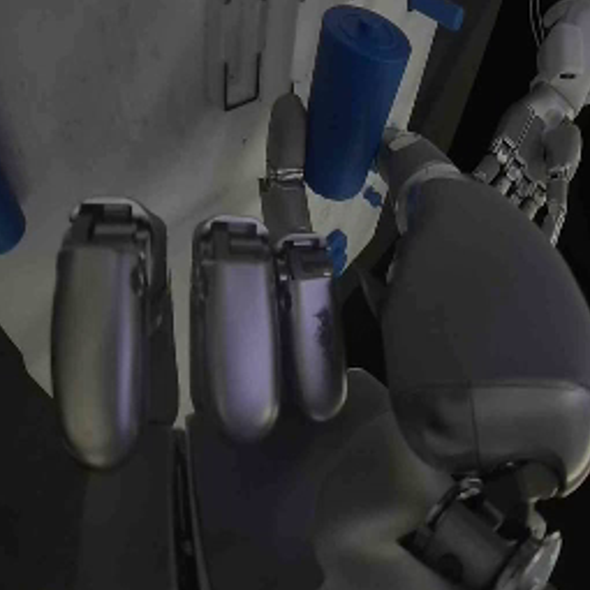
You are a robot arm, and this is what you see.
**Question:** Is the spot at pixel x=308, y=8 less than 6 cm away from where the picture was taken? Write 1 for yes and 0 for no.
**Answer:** 0

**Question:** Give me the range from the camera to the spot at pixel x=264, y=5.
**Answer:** Roughly 10.2 cm

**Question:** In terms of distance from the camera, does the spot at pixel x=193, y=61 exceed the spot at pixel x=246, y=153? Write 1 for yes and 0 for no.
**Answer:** 0

